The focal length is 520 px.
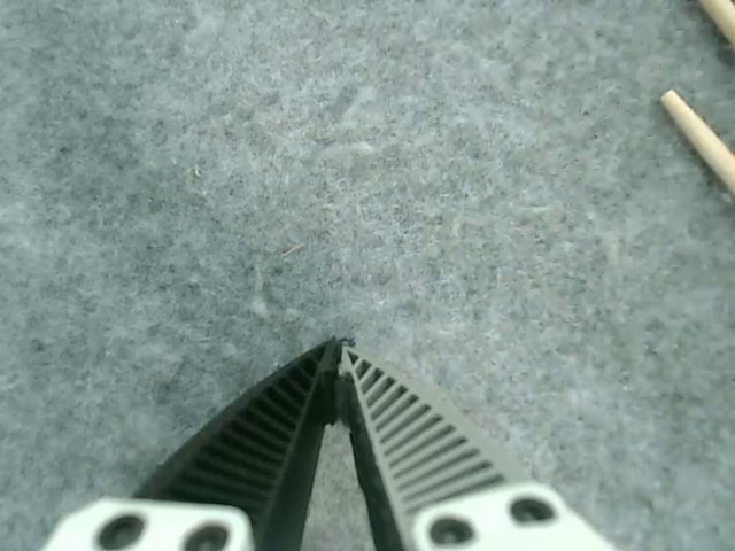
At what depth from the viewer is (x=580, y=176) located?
140 millimetres

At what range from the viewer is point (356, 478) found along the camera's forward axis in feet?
0.429

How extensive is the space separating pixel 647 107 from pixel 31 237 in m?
0.170

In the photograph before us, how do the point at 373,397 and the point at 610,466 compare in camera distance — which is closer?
the point at 373,397

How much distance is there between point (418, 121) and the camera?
5.60 inches

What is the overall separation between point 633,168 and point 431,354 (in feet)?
0.243

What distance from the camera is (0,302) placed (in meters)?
0.138

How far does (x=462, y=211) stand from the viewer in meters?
0.139

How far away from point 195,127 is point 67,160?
3.6cm

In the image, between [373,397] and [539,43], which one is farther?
[539,43]

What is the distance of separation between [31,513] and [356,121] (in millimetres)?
132

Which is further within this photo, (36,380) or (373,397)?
(36,380)

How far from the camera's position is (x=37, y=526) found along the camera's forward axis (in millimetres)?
131

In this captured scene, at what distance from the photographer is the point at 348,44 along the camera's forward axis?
0.145 metres

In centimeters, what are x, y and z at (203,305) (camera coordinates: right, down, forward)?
(-4.3, 0.9, 13.7)

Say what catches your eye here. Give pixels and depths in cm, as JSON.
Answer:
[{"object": "carpet", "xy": [346, 172], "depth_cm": 14.1}]

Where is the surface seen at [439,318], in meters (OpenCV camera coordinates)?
(0.019, 0.012, 0.136)

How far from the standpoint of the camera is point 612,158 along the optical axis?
0.461 feet
